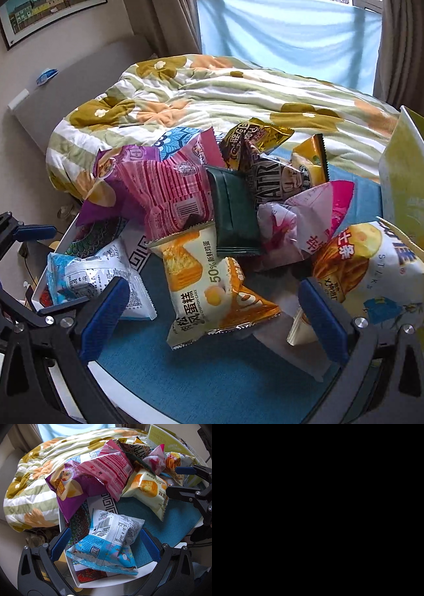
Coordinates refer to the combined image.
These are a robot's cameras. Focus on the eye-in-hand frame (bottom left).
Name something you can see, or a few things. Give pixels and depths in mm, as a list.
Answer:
- blue-and-white packet (106,542): 95 mm
- patterned board (106,504): 187 mm
- purple bag (68,490): 131 mm

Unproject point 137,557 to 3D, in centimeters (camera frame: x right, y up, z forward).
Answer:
(6.4, -11.0, 13.5)

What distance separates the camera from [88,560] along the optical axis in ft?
0.306

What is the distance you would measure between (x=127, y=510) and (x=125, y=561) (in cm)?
11.3

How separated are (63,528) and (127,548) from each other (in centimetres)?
12.5

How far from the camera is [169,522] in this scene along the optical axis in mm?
155

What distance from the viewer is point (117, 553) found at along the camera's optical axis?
0.291 feet

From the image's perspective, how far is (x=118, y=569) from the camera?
0.088 m

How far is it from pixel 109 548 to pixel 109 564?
27mm

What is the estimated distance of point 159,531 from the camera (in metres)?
0.151

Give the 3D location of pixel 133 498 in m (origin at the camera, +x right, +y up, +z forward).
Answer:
(0.065, 0.015, 0.188)

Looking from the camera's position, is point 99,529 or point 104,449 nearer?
point 99,529

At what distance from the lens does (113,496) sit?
0.176 meters

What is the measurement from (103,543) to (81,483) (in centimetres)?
11.2

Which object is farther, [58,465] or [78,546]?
[58,465]

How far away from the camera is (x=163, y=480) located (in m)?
0.144

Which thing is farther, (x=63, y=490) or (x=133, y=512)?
(x=133, y=512)

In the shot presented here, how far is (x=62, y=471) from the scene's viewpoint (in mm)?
141
